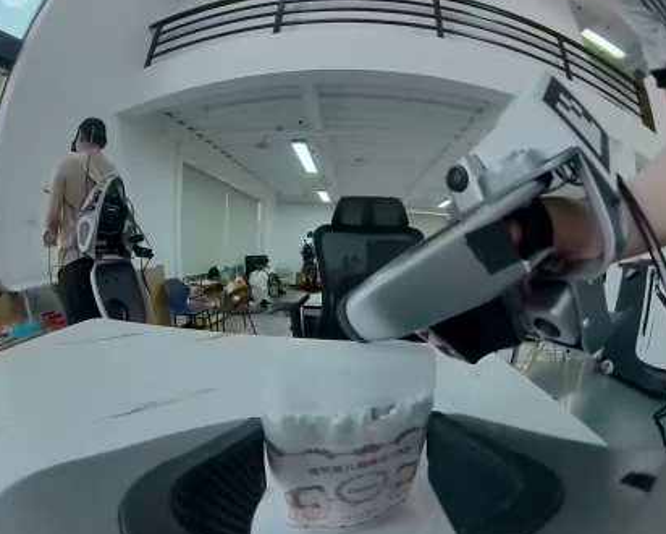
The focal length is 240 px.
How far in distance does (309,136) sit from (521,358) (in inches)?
138.12

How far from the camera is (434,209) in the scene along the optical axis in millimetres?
5241

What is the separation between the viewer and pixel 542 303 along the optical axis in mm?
105

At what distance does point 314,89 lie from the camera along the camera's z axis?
2054 millimetres

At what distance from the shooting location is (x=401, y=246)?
106.9cm

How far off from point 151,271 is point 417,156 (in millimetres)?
3979

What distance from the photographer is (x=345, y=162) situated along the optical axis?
13.627 feet

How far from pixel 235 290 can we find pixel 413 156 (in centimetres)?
352.5

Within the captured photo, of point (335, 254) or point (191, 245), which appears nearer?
point (335, 254)

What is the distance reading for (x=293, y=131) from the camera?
3.03 meters

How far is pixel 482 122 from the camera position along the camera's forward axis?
2.27m

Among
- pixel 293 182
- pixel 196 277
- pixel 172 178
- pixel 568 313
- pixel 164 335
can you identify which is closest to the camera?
pixel 568 313

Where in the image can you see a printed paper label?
(348, 455)

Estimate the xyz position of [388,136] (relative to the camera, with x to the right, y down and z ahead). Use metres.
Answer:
(0.729, -1.781, 3.123)

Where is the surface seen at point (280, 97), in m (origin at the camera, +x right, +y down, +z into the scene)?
(-0.558, -1.785, 2.343)

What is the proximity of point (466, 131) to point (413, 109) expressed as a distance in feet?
2.48

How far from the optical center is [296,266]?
5.19 metres

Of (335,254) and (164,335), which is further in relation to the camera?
(335,254)
